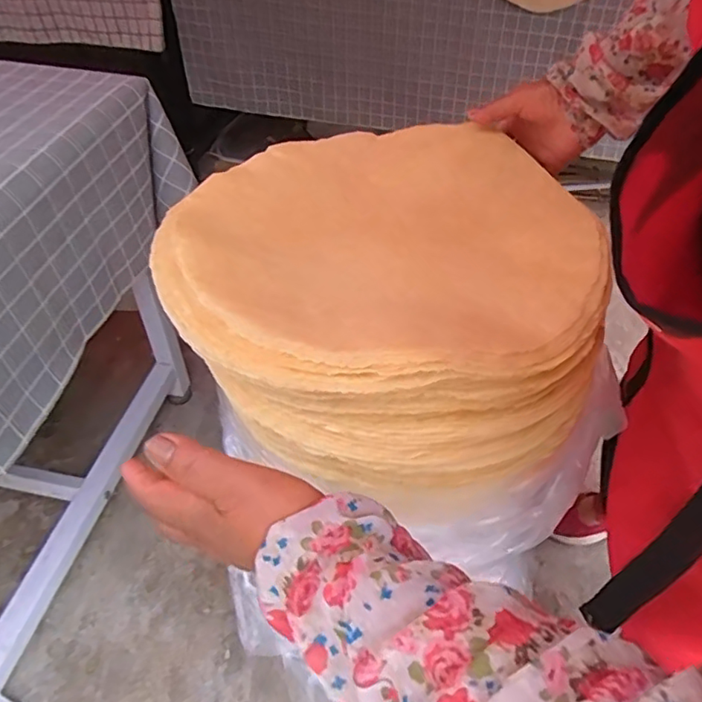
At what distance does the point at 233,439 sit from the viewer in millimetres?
557

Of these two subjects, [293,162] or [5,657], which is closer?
[293,162]

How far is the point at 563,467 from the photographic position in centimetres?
52.8

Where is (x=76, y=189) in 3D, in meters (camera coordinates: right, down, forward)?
(-0.337, -0.202, 0.703)

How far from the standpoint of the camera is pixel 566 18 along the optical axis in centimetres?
128.9

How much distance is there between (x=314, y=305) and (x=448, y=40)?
126.1 cm

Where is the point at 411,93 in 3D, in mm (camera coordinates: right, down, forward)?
(170, -718, 1491)

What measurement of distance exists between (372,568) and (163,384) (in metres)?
1.036

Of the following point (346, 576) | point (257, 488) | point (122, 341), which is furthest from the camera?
point (122, 341)

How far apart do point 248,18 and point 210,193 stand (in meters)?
1.187

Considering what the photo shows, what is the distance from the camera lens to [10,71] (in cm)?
81.9

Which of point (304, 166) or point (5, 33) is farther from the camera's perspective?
point (5, 33)

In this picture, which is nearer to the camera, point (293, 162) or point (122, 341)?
point (293, 162)

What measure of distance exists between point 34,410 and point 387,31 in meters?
1.229

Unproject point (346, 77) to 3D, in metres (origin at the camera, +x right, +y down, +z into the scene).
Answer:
(-0.012, -0.764, 1.505)

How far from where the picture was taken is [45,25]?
1602 millimetres

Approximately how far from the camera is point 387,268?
46.8cm

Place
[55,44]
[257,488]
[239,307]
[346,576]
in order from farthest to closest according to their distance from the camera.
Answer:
[55,44] > [239,307] > [257,488] > [346,576]

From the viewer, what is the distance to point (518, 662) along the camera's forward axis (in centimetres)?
22.2

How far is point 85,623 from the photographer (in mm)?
1030

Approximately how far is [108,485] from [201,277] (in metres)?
0.786

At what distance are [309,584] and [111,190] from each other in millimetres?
666

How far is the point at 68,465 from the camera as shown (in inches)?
47.35
